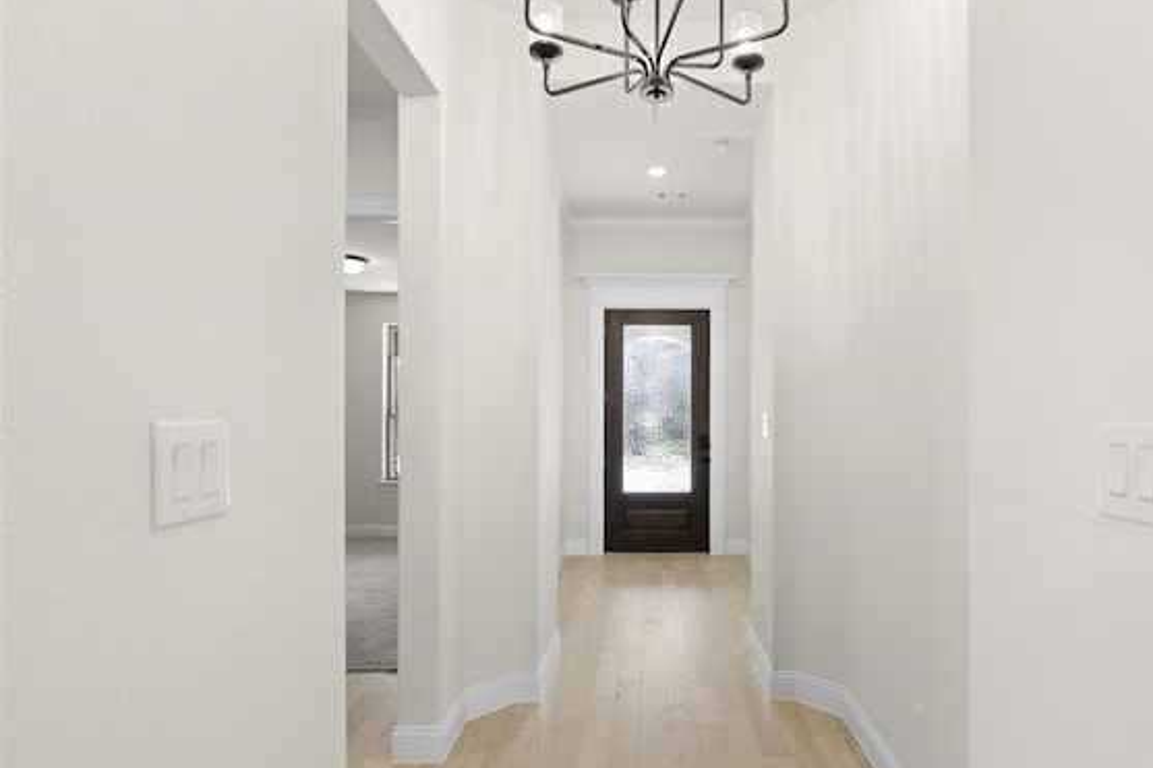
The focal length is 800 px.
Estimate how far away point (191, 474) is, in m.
1.021
